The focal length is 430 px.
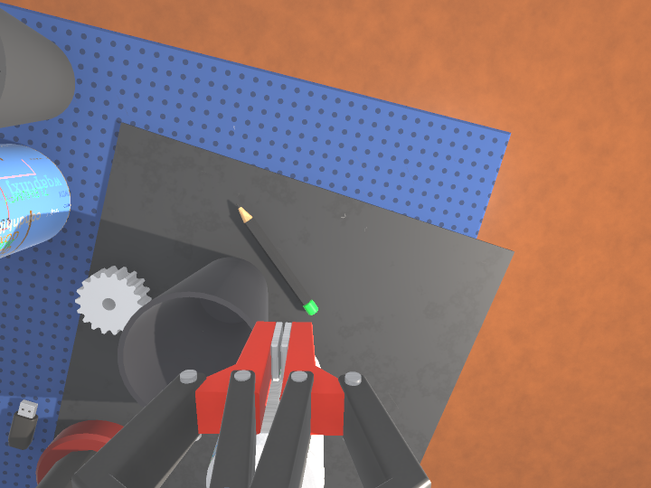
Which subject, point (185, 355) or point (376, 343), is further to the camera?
point (376, 343)

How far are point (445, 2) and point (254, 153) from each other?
3.410ft

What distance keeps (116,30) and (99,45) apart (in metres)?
0.992

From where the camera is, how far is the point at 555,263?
128.8 centimetres

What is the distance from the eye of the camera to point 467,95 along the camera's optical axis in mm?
1167

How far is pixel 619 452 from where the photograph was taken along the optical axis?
1.454 m

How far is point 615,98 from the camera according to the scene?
1.179 meters

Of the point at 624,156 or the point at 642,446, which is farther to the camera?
the point at 642,446

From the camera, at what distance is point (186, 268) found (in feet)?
1.088

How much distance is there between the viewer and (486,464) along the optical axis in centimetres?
145.3

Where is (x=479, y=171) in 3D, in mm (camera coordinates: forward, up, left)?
(322, 55, -116)

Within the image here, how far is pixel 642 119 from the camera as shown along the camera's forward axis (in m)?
1.194

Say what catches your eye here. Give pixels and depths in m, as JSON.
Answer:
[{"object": "cup", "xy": [192, 327], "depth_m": 0.309}, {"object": "plug", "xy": [23, 426], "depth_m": 0.355}, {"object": "gear", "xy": [102, 302], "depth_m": 0.318}]

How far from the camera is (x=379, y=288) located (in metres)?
0.339

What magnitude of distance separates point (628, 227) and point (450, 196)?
123.6 cm

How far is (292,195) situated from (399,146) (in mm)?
87

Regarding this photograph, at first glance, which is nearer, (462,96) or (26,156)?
(26,156)

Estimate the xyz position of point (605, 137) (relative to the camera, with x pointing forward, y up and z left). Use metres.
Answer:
(1.203, 0.299, -0.786)
